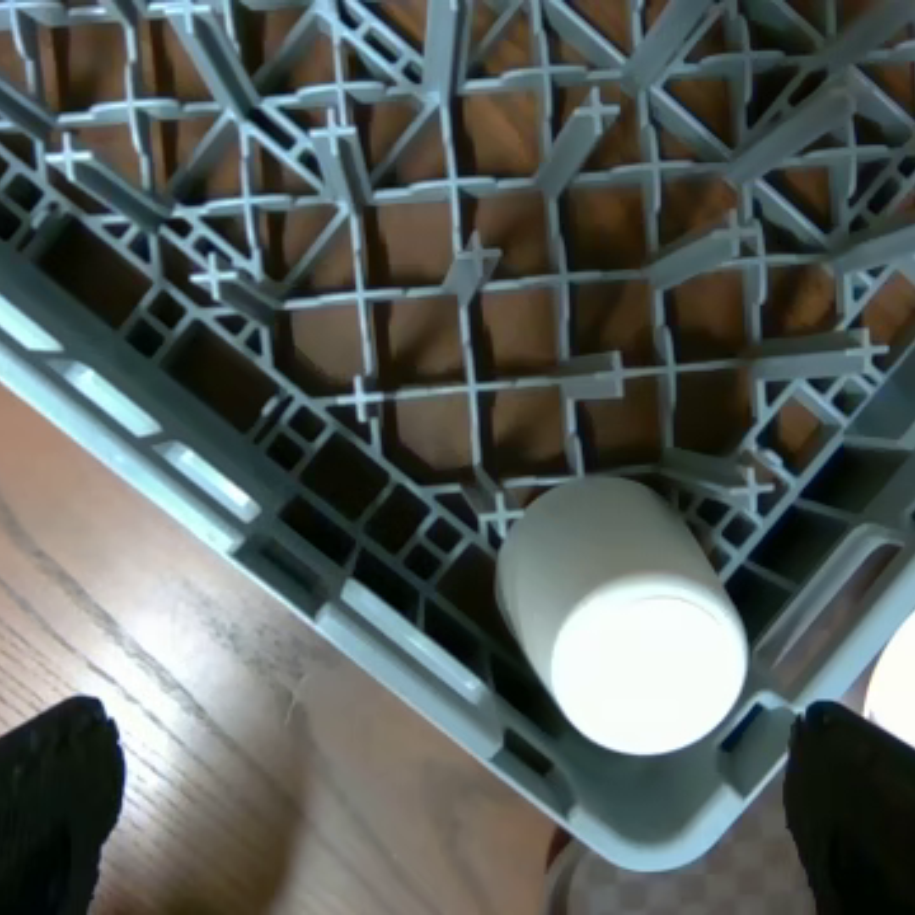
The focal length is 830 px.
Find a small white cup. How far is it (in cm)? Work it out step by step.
Position in the image: (621, 613)
Opposite edges: (534, 665), (710, 567)
Size in pixels = √((710 - 534)² + (665 - 567)²) = 201 px
Real size ≈ 5.9 cm
Depth = focal length · real size / size in pixels = 830 · 5.9 / 201 = 24.4 cm
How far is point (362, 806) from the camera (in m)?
0.342
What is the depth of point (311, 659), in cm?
33.6
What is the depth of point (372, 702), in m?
0.338
